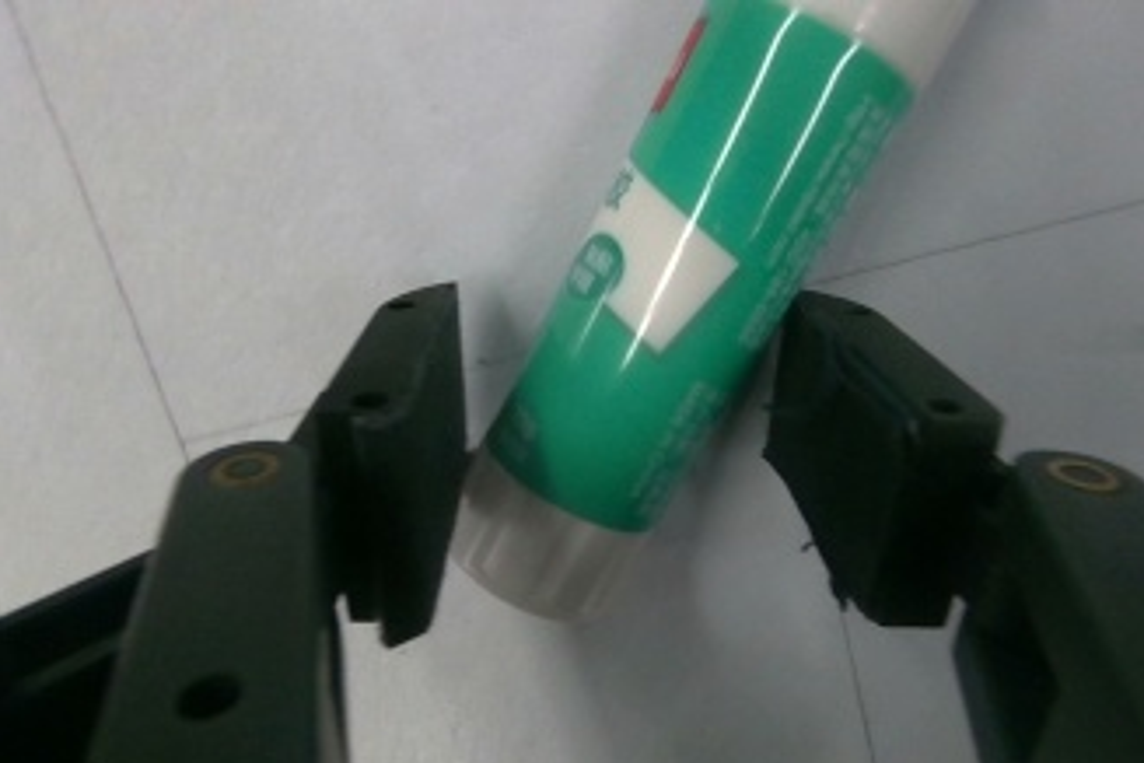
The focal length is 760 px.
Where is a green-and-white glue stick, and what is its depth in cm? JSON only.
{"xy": [799, 78], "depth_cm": 7.5}
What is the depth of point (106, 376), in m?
0.117
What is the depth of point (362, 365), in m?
0.079
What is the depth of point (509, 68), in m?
0.100
